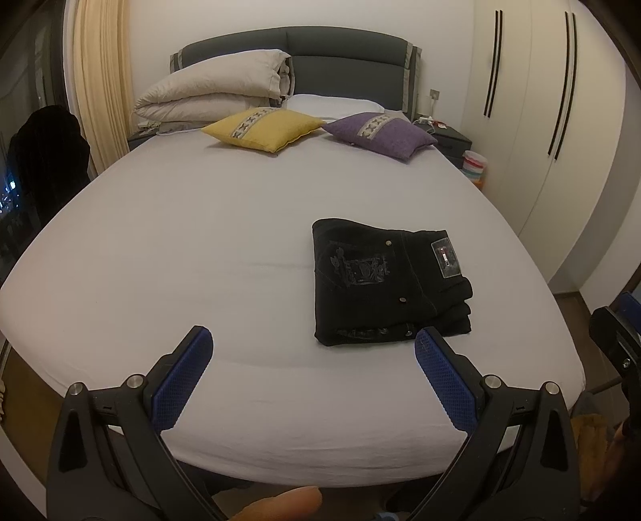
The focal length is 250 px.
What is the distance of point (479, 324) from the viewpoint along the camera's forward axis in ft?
1.04

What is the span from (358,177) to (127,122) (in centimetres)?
203.1

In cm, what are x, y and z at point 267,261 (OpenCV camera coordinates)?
(-7.6, -0.3, 40.2)

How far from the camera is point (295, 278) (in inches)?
15.06

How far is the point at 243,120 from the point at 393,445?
100.8 centimetres

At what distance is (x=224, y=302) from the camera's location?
0.34 m

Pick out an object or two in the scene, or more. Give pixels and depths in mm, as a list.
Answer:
- bed (180,241): 438 mm

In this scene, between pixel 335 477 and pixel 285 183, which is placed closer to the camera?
pixel 335 477

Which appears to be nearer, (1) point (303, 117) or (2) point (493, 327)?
(2) point (493, 327)

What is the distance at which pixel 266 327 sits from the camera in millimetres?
317

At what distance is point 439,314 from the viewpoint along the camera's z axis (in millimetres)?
293

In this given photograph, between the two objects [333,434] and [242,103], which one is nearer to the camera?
[333,434]

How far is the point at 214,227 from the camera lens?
0.47 metres

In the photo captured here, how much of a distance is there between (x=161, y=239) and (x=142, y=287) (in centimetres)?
12.9

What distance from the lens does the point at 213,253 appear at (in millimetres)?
412

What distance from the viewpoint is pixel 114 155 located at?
137.5 centimetres

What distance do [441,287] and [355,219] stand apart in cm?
23.0

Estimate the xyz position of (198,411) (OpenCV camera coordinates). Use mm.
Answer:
(-130, 169, 224)
